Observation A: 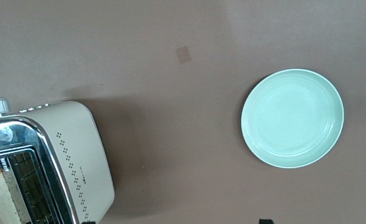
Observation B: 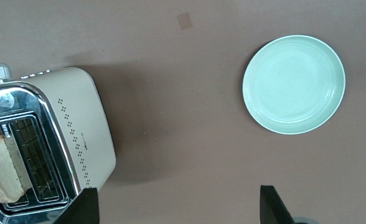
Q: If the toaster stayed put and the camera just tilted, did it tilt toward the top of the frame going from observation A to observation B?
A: no
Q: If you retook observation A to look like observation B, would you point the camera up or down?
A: down
